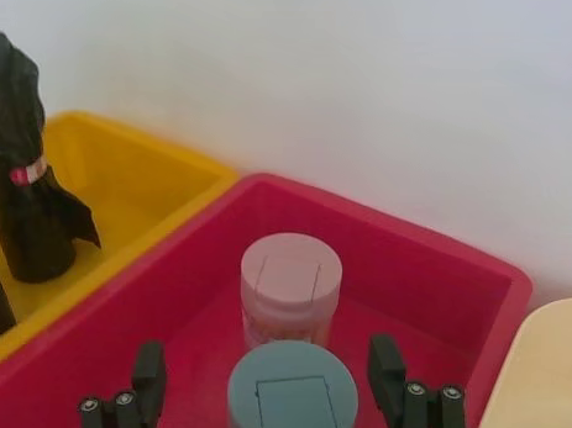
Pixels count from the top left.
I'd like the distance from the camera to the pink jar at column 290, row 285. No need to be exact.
0.23 m
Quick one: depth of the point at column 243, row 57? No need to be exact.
0.31 m
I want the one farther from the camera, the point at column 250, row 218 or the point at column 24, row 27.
the point at column 24, row 27
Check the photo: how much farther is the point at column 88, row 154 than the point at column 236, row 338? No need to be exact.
0.10 m
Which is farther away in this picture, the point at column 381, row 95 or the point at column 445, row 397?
the point at column 381, row 95
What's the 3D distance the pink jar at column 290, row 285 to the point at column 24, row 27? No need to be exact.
0.35 m
